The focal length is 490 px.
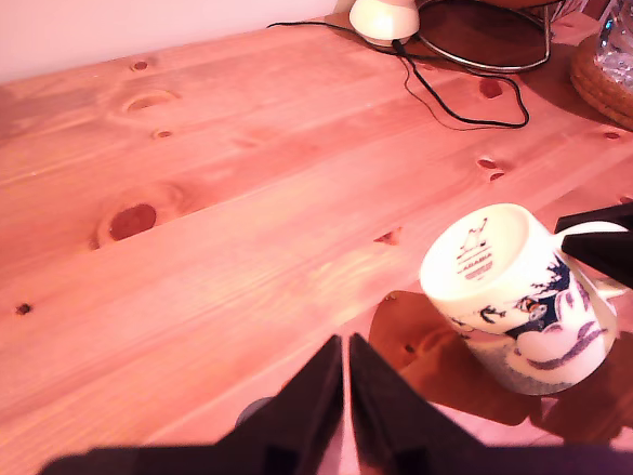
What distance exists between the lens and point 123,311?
318mm

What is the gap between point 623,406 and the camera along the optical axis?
1.003ft

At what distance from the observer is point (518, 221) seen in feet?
0.82

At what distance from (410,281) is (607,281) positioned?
13.2 cm

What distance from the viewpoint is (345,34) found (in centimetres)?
59.6

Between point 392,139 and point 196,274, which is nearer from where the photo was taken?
point 196,274

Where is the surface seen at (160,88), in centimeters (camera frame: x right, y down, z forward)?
(-15.0, -14.4, 48.2)

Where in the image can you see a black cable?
(444,109)

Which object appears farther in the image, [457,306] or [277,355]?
[277,355]

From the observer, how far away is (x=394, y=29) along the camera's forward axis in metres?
0.57

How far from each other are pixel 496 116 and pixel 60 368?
45.4 cm

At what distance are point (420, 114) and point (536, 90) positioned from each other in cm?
16.1

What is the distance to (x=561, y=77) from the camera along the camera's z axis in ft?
1.92

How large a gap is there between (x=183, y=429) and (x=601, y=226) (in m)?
0.25

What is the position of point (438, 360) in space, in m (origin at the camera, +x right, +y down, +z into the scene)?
(0.080, 0.081, 0.315)

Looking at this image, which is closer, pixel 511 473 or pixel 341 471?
pixel 511 473

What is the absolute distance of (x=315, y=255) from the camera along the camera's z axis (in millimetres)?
363

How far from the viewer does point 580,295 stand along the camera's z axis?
0.25 metres
